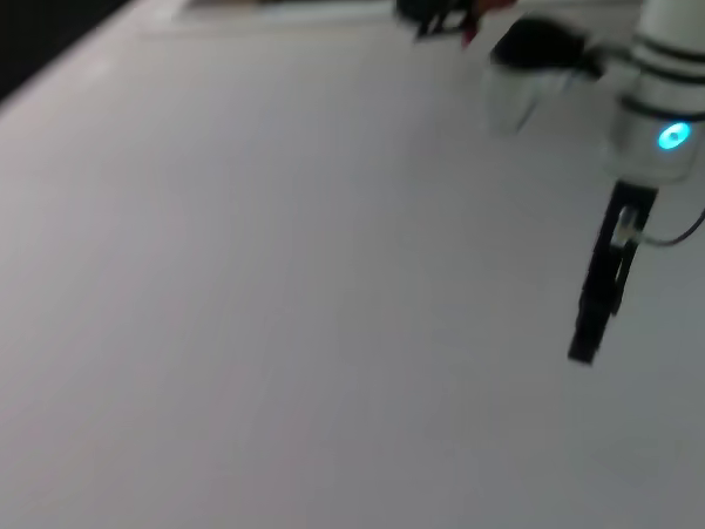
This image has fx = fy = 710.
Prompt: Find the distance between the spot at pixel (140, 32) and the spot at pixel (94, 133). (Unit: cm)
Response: 25.8 centimeters

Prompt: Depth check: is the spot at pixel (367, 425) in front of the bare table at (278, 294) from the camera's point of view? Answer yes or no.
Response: Yes

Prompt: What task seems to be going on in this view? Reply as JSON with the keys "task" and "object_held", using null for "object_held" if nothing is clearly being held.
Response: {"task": "unclear; a robot arm is above a mostly empty pale surface", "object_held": null}

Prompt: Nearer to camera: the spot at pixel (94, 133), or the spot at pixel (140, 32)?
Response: The spot at pixel (94, 133)

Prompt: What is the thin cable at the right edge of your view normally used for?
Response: A cable like that normally carries power or signals to a device.

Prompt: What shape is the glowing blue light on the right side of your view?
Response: A round ring

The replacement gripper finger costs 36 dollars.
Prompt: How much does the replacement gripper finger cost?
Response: 36 dollars

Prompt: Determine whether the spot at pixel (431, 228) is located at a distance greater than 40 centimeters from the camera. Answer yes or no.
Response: Yes

